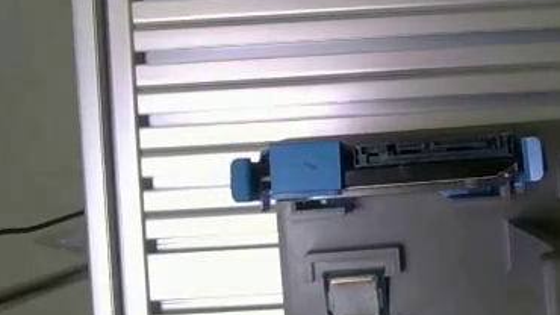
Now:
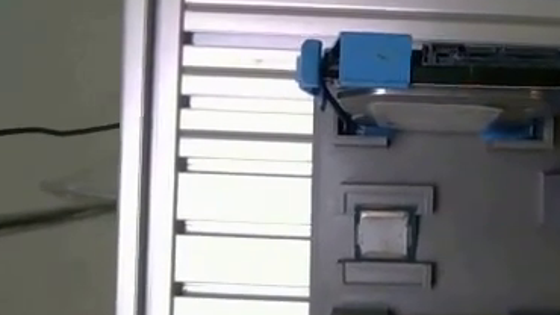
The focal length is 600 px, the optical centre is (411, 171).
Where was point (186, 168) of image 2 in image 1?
[156, 249]
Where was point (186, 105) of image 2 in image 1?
[149, 187]
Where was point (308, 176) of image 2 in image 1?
[275, 245]
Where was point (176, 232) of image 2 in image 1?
[151, 314]
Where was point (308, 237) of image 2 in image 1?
[281, 304]
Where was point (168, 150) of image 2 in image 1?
[135, 234]
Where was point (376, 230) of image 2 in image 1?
[346, 296]
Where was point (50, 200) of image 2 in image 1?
[46, 253]
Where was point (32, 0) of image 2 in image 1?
[8, 56]
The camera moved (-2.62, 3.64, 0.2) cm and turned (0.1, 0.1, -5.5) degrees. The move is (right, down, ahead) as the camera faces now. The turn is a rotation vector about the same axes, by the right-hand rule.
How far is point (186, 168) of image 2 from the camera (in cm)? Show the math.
Same point in image 1: (156, 249)
Lens distortion: small
Without the rotation = (156, 249) rotated by (-0.1, -0.1, 5.5) degrees = (148, 225)
Parallax in y = 225 - 168 = 57 px
Pixels from centre = 225 - 171 = 54 px
Depth = (focal length × move down - pixels from centre × move ahead) / parallax = (600 × 3.64 - 54 × 0.2) / 57 = (2184 - 10.8) / 57 = 2173.2 / 57 = 38.1 cm
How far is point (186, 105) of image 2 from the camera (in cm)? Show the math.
Same point in image 1: (149, 187)
Lens distortion: small
Without the rotation = (149, 187) rotated by (-0.1, -0.1, 5.5) degrees = (147, 163)
Parallax in y = 163 - 105 = 58 px
Pixels from centre = 163 - 171 = -8 px
Depth = (focal length × move down - pixels from centre × move ahead) / parallax = (600 × 3.64 - (-8) × 0.2) / 58 = (2184 - (-1.6)) / 58 = 2185.6 / 58 = 37.7 cm
